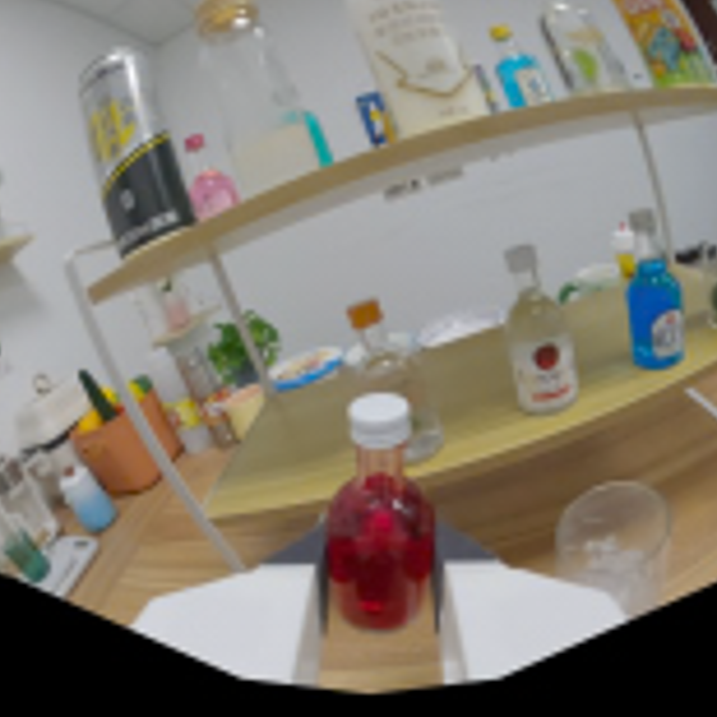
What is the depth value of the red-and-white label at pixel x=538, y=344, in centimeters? 20.5
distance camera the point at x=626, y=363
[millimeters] 231
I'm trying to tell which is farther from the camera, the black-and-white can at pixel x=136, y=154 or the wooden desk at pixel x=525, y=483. wooden desk
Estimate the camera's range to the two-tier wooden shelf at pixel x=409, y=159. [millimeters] 163
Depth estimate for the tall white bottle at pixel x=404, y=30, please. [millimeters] 149
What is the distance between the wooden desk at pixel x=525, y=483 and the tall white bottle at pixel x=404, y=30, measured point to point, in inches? 16.1
